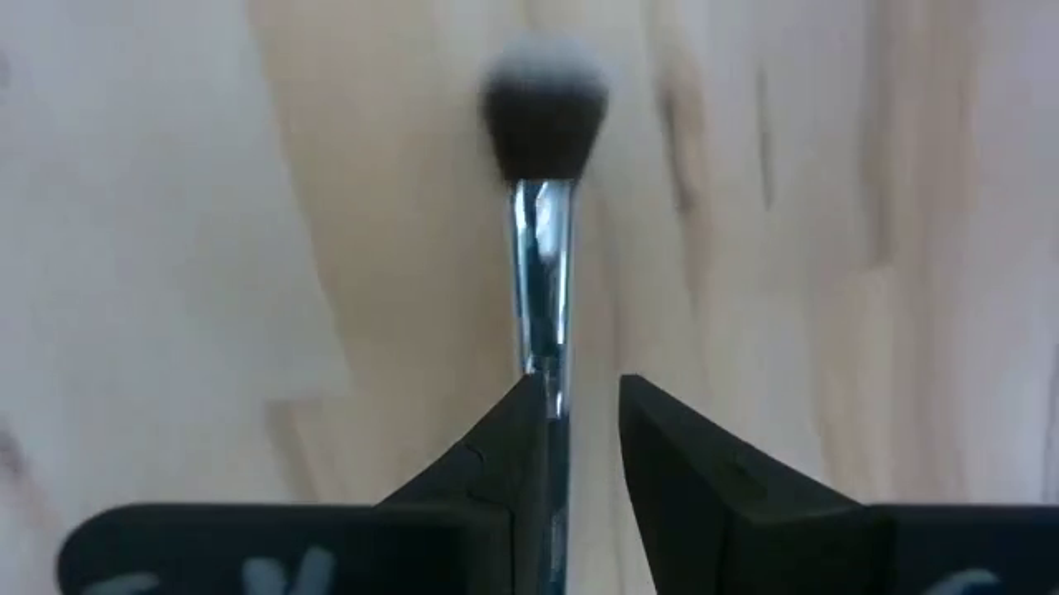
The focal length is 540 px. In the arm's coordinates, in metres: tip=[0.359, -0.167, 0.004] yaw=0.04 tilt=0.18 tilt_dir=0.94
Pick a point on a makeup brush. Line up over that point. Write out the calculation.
Makeup brush: at (541, 215)
Going straight down, the gripper lands at: (571, 370)
Offset right in the image ≈ -0.008 m
Offset up in the image ≈ 0.034 m
Image right, in the arm's axes = (cos(yaw), sin(yaw)) = (cos(0.04), sin(0.04)) = (0.999, 0.040)
Image up, in the arm's axes = (-sin(yaw), cos(yaw)) = (-0.040, 0.999)
Move = offset right · image right + offset up · image up = -0.008 · (0.999, 0.040) + 0.034 · (-0.040, 0.999) = (-0.009, 0.034) m
New position = tip + move = (0.359, -0.167) + (-0.009, 0.034) = (0.350, -0.133) m
Distance to move = √((-0.009)² + 0.034²) = 0.035 m
Already lined up (within 0.02 m)? 0.035 ≥ 0.02, so no
